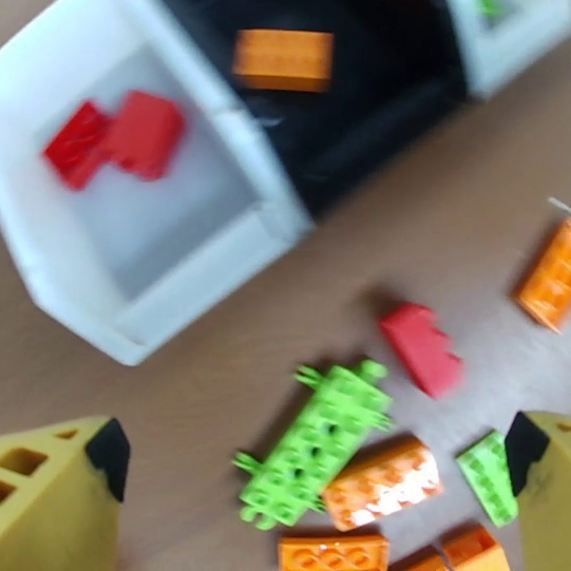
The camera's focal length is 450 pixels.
**Question:** Please work out how wide the red lego at pixel (421, 346) is. (Unit: m)
**Answer:** 0.027

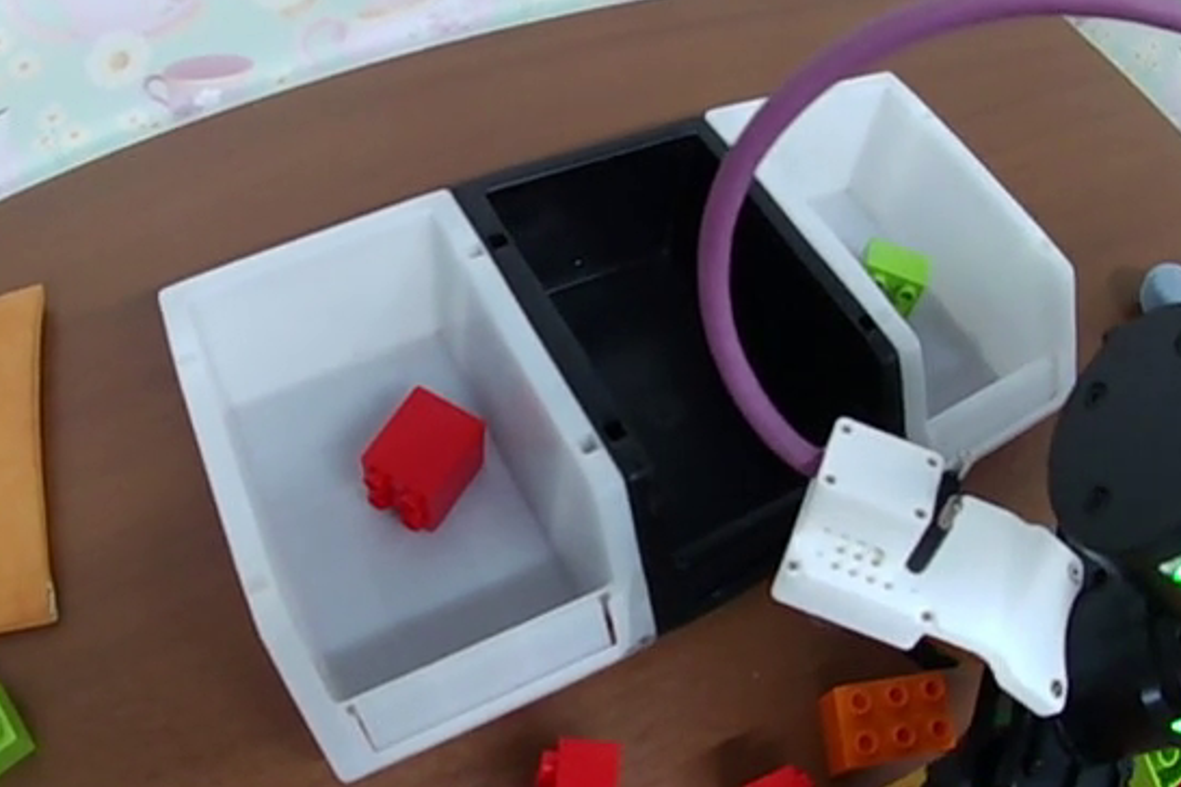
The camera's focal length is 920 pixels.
**Question:** Please work out how wide the white bin at pixel (405, 638) is. (Unit: m)
**Answer:** 0.121

